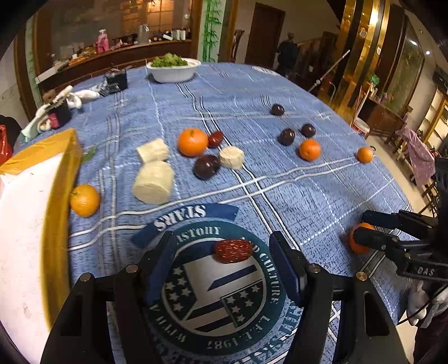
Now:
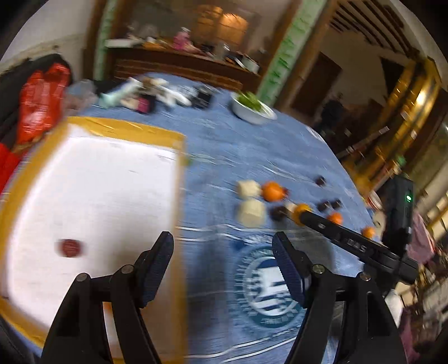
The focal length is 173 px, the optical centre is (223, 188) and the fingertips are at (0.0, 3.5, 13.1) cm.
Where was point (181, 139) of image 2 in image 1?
[74, 135]
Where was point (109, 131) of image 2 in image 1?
[22, 164]
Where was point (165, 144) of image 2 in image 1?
[61, 149]
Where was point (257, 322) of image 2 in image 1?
[196, 350]
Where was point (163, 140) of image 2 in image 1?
[60, 145]
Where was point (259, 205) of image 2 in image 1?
[161, 166]
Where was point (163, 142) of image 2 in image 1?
[60, 148]
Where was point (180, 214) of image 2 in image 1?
[71, 218]
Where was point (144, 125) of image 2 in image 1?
[46, 140]
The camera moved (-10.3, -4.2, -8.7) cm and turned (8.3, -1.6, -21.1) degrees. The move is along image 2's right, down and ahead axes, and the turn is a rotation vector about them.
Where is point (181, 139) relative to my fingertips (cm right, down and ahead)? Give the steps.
Match in image 1: (74, 135)
Lens distortion: too large to triangulate
Estimated depth: about 27.2 cm
Right of the camera: about -6.9 cm
Down from the camera: about -8.1 cm
Offset = (right, down, depth) - fingertips = (-6.9, -8.1, 27.2) - (0.0, 3.5, 13.1) = (-6.9, -11.6, 14.1) cm
Between the fingers? no
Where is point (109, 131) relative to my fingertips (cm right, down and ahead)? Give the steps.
Match in image 1: (22, 164)
Lens distortion: too large to triangulate
Estimated depth: about 24.0 cm
Right of the camera: about -19.9 cm
Down from the camera: about -10.0 cm
Offset = (right, down, depth) - fingertips = (-19.9, -10.0, 24.0) - (0.0, 3.5, 13.1) = (-19.9, -13.5, 10.9) cm
Between the fingers? no
